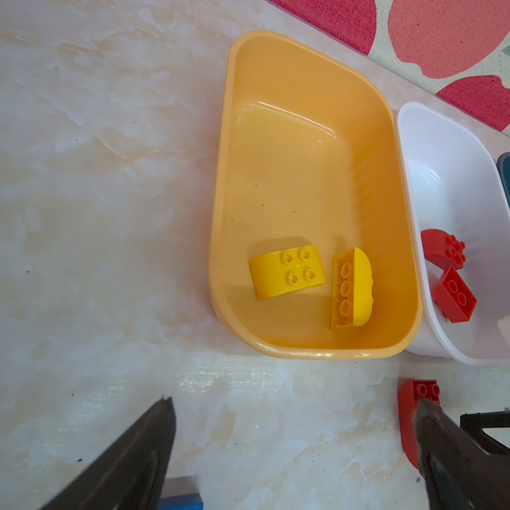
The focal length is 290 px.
What is the fingertip distance to the yellow bin at [218, 221]? Measure in millimeters. Roughly is fine. Format: JSON
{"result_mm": 108}
